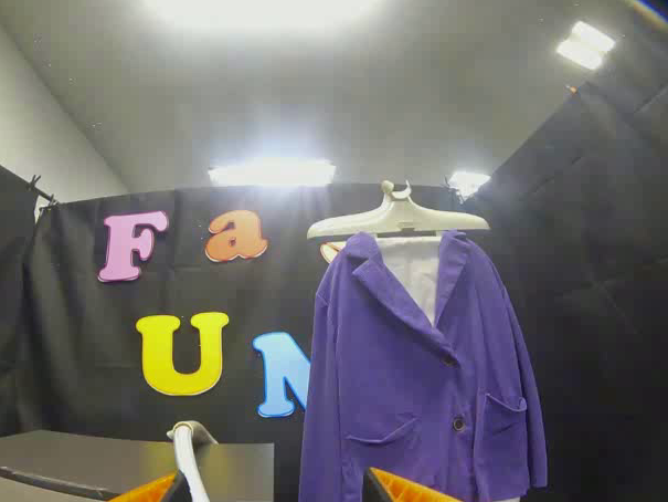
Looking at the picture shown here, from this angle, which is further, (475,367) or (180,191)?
(180,191)

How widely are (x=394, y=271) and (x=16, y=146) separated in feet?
6.254

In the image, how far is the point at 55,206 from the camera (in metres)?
1.169

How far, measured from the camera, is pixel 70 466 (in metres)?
0.303

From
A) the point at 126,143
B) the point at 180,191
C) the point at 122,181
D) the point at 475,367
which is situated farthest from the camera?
the point at 122,181

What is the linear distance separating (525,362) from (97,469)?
2.355ft

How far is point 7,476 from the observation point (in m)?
0.223

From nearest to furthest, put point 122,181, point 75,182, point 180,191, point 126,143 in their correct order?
point 180,191
point 75,182
point 126,143
point 122,181

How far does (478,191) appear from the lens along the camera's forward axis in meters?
1.451

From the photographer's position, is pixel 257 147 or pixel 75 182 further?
pixel 257 147

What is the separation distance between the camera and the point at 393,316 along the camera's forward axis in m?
0.583

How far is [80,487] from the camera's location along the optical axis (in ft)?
0.818

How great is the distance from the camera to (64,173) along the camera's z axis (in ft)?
5.833

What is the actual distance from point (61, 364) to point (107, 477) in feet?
2.712

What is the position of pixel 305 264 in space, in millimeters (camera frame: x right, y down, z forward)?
(-100, 54, 1268)

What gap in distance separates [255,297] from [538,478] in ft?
3.350

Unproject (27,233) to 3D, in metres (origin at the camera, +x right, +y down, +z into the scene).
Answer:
(-1.163, -0.153, 1.041)

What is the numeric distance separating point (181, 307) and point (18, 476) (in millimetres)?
915

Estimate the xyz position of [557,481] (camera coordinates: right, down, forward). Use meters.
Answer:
(0.699, 0.681, 0.687)

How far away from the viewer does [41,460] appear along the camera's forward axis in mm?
296

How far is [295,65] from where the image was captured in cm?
207.3

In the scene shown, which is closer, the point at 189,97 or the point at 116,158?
the point at 189,97

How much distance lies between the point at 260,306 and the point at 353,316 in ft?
2.127
